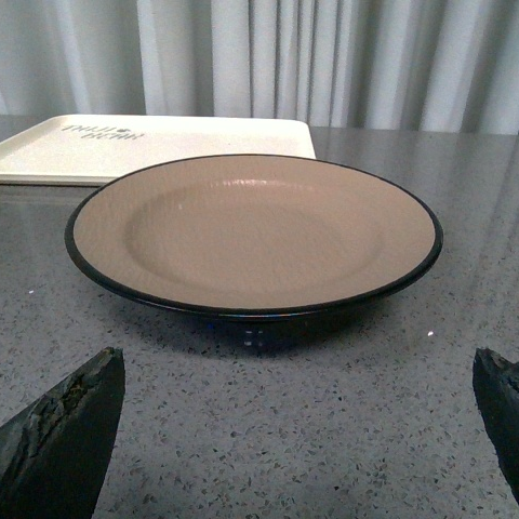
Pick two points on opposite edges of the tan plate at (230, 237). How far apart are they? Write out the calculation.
Actual span ≈ 20.9 cm
Edges: (66, 237), (441, 237)
Apparent span = 441 - 66 = 375 px
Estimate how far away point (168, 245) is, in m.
0.282
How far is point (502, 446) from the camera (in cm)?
8.9
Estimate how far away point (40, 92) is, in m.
0.735
